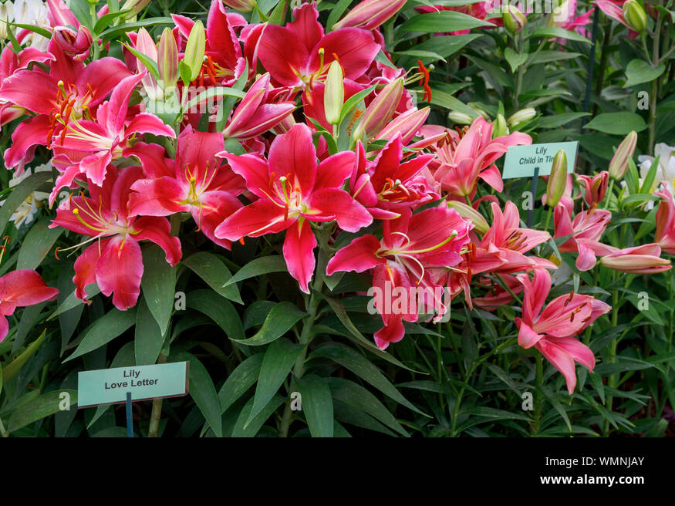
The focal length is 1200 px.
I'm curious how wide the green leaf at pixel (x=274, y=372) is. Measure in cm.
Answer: 3.1 cm
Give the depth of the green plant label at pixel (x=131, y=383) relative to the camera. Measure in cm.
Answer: 133.7 cm
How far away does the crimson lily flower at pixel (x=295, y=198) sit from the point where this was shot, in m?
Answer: 1.286 m
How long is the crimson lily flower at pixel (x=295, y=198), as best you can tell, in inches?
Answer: 6.9 in
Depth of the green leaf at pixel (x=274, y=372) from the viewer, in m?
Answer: 1.342 m
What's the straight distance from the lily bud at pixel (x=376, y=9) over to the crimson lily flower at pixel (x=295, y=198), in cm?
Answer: 29.8 cm
